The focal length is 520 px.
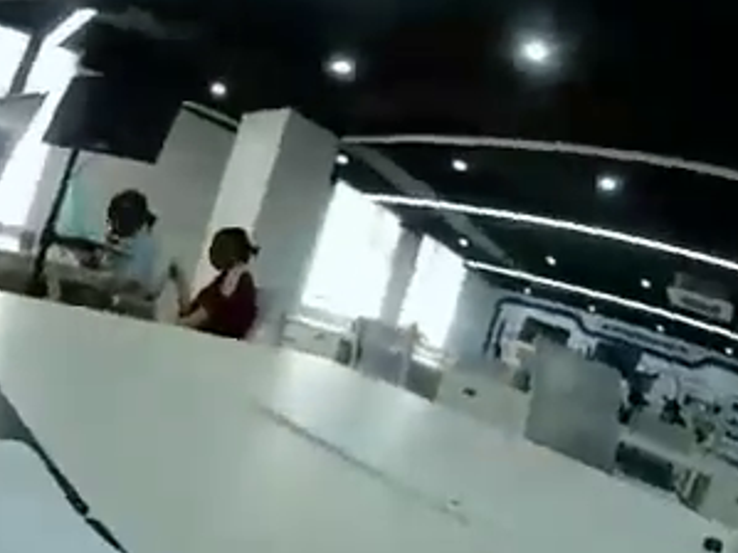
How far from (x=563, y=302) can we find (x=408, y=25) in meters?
3.954

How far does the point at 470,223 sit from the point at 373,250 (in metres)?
1.162

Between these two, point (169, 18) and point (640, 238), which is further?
point (640, 238)

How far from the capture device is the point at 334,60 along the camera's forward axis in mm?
3786

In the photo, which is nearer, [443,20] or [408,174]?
[443,20]

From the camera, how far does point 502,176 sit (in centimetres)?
491.4

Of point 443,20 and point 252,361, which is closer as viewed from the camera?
point 252,361

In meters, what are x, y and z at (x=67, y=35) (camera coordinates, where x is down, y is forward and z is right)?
(-2.325, 3.793, -2.527)

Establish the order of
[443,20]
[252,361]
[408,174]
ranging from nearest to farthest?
[252,361] < [443,20] < [408,174]

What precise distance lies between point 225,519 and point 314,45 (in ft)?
12.843

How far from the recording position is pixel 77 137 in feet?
5.818

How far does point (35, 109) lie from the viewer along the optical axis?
780 millimetres

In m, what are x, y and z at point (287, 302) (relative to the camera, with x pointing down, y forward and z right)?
(0.237, 4.727, -0.744)

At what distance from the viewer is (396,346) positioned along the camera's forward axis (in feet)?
10.523

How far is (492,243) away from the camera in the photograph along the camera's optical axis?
5.913 m

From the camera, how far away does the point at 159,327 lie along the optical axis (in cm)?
79.3

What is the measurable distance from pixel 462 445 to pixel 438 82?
3.570m

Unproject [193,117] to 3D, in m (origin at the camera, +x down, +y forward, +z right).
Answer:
(-1.616, 4.766, -1.636)

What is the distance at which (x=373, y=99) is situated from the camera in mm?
4226

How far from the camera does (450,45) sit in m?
3.271

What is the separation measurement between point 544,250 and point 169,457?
6.109 metres

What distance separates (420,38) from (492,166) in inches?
71.56

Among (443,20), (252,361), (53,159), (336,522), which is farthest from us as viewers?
(53,159)
